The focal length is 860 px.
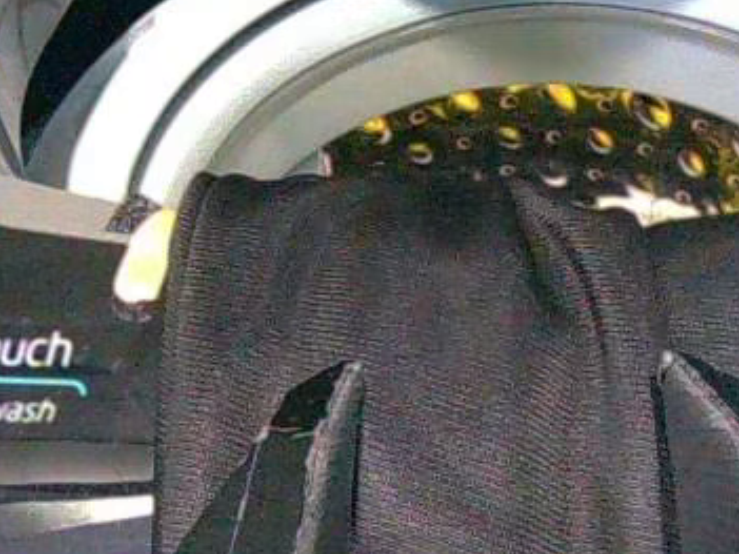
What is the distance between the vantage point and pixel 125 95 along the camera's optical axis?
38.5 centimetres

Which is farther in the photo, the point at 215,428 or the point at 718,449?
the point at 215,428

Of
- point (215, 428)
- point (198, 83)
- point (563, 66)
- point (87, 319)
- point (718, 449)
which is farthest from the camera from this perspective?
point (563, 66)

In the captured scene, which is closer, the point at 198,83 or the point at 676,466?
the point at 676,466

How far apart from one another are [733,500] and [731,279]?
4.6 centimetres

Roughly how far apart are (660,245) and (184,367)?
0.241 ft

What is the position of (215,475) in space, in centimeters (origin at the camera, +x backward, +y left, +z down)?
(-10.9, 2.0, 2.5)

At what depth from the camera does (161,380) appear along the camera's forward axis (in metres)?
0.129

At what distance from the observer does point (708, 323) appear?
117 mm

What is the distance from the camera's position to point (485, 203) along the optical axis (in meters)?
0.133

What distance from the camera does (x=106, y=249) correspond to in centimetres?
14.5

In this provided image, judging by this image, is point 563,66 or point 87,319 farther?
point 563,66

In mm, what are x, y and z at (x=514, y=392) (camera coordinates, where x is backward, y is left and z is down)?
(-113, -19, 15)

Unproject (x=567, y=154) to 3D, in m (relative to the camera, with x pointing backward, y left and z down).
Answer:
(-0.640, -0.149, -0.093)

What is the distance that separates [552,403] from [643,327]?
17mm

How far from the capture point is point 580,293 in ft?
0.396

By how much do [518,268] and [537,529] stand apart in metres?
0.038

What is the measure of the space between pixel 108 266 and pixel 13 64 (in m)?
0.187

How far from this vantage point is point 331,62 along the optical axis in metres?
0.452

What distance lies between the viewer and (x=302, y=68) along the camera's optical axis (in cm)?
44.1

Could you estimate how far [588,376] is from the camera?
11.3 centimetres

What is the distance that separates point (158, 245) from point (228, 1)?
30.6 centimetres

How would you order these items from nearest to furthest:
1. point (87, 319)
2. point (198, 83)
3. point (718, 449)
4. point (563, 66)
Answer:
point (718, 449)
point (87, 319)
point (198, 83)
point (563, 66)
